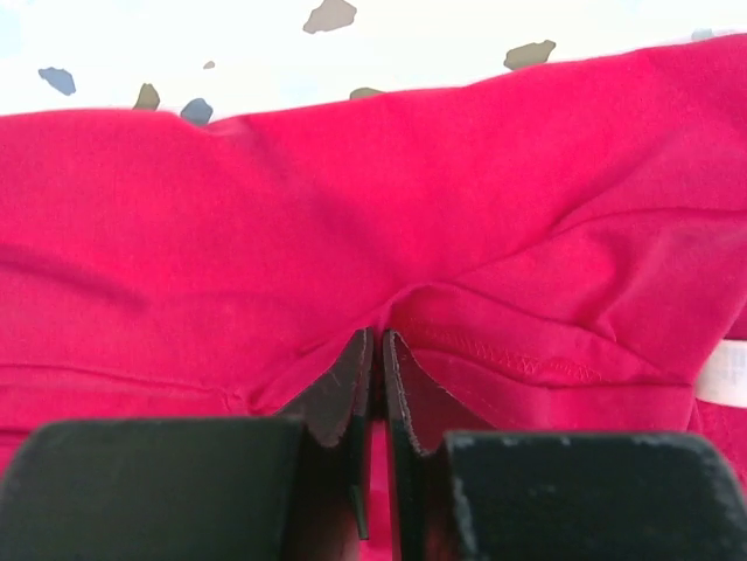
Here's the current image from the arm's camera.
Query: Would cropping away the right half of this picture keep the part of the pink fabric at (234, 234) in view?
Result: yes
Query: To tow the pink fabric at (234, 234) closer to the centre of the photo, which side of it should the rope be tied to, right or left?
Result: right
